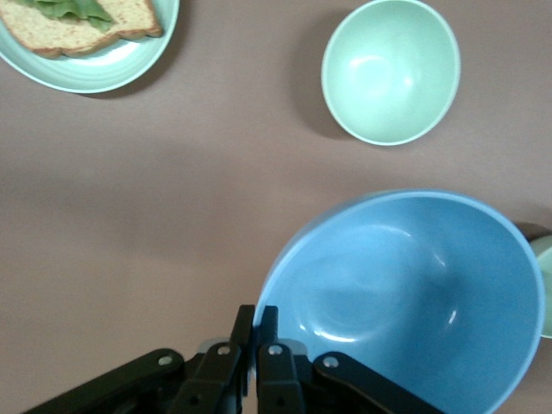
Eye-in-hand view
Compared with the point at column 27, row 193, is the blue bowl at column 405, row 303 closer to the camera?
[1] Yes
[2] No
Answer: 1
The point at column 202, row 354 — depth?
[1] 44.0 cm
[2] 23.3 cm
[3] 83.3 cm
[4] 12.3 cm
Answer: 4
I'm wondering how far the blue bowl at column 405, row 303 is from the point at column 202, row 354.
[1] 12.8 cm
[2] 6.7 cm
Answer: 1
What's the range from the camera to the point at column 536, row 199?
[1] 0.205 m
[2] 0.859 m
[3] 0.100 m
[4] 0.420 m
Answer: 4
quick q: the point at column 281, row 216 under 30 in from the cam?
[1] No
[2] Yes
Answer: 2
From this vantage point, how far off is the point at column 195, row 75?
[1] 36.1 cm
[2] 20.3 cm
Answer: 1
